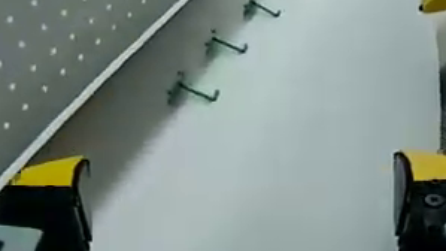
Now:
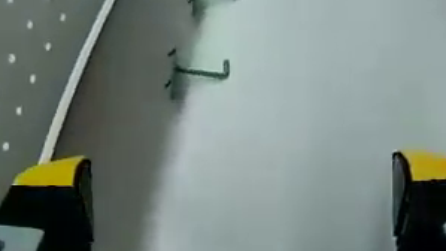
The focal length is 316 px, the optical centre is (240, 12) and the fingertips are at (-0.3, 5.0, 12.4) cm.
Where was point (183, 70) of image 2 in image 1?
[184, 87]
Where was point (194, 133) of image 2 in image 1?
[174, 136]
